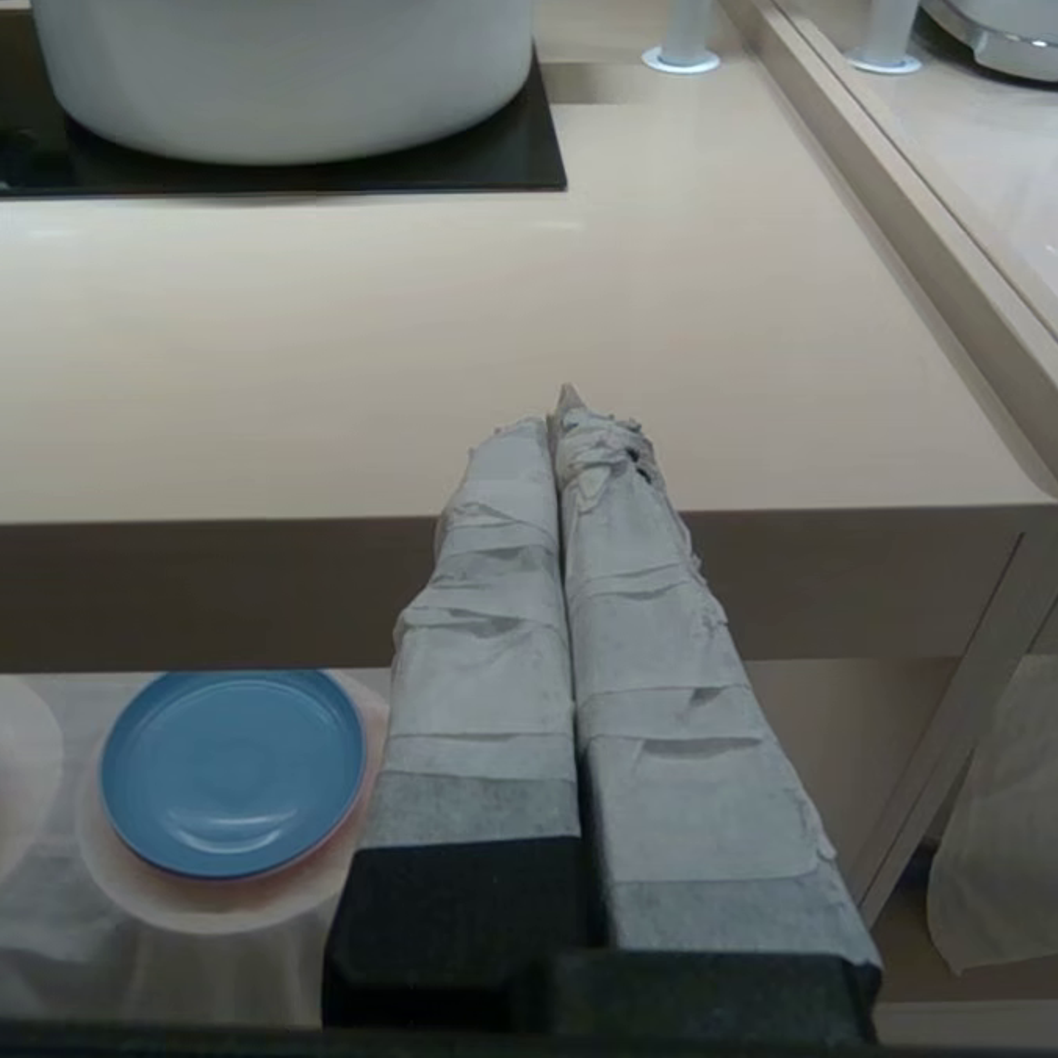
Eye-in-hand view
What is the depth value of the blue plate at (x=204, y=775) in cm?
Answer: The blue plate at (x=204, y=775) sits about 74 cm away.
